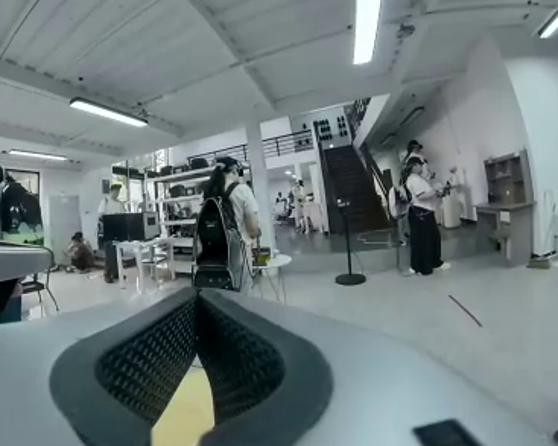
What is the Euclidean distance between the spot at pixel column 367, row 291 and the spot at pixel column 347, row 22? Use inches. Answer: 117.1 in
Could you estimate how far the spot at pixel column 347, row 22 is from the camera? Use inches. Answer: 76.2 in
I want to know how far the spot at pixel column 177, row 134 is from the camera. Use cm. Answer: 395.0 cm
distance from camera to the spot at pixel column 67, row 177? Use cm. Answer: 388.6 cm
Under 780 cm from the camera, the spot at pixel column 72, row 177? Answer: yes
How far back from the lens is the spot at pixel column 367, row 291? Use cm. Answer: 289.5 cm
